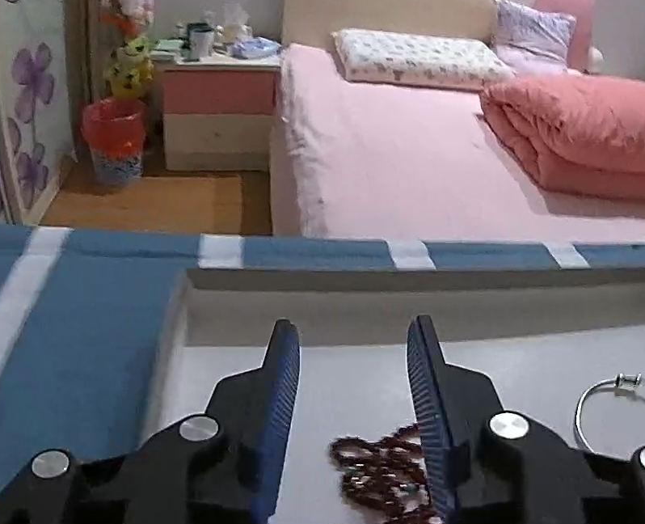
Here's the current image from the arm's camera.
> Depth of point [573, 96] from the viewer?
The camera sees point [573, 96] at a depth of 109 centimeters.
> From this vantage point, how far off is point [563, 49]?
Point [563, 49] is at a depth of 190 centimeters.
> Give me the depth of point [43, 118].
From the lens, point [43, 118] is about 154 centimeters away.
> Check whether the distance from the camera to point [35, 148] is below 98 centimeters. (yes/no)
no
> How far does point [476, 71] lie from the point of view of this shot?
Point [476, 71] lies at roughly 164 centimeters from the camera.
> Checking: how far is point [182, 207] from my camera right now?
The photo places point [182, 207] at a depth of 171 centimeters.
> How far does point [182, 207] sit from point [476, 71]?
The distance from point [476, 71] to point [182, 207] is 116 centimeters.
